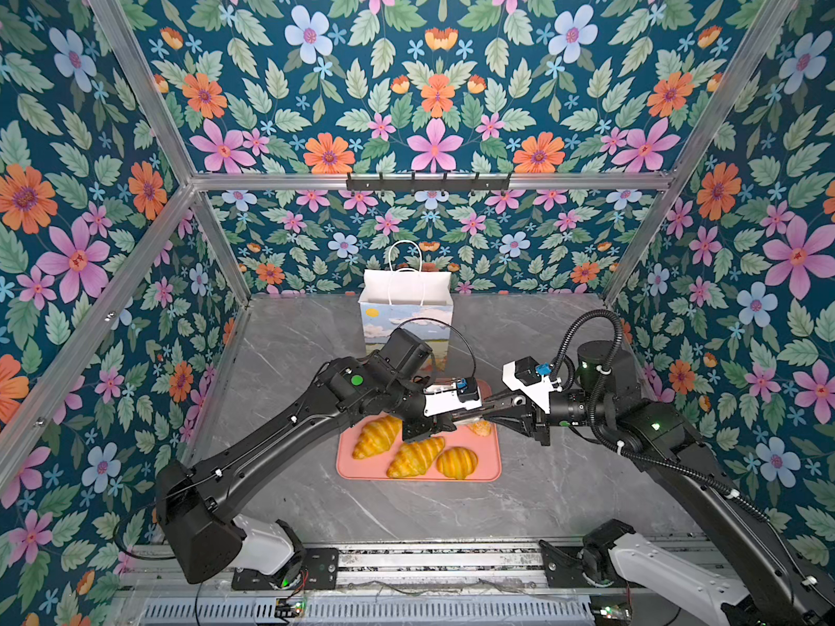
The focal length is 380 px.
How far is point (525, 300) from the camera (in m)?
1.235
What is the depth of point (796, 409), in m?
0.682
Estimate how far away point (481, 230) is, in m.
1.087
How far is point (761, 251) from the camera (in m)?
0.736
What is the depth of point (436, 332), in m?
0.918
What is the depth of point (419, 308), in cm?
85.2
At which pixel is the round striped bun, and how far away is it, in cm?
(457, 462), 84.5 cm
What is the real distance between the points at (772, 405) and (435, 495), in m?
0.683
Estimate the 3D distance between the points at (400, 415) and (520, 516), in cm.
43.1
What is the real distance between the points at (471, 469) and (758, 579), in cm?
50.5
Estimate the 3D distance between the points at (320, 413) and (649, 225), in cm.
101.7
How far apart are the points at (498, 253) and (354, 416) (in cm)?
80.3
